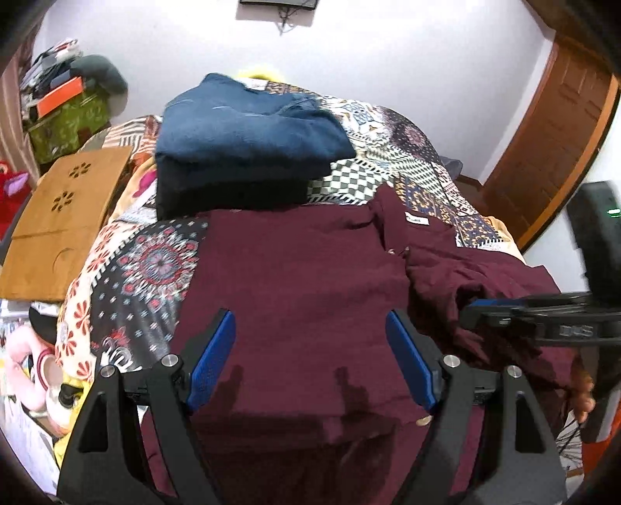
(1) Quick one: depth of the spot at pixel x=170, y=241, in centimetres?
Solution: 25.6 centimetres.
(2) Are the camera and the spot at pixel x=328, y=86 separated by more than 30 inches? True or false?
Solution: True.
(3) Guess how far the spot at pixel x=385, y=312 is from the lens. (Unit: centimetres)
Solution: 24.6 centimetres.
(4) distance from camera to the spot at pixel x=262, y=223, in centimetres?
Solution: 29.4 centimetres.
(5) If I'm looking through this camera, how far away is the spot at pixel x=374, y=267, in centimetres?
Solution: 28.9 centimetres.
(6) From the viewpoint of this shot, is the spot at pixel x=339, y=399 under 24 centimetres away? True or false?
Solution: True.
